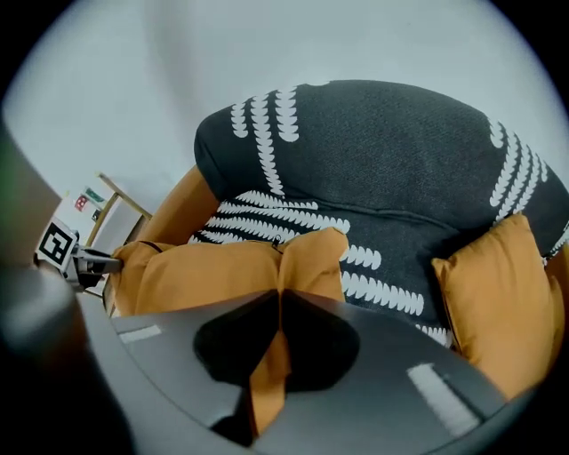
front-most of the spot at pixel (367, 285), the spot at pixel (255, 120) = spot at pixel (367, 285)
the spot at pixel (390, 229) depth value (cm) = 26.7
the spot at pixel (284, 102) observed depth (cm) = 21.6
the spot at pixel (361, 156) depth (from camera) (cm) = 22.5
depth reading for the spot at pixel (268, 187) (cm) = 39.0
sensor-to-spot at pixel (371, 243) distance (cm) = 26.8
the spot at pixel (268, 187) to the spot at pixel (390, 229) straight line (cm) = 34.5
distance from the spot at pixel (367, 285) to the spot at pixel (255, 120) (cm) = 42.8
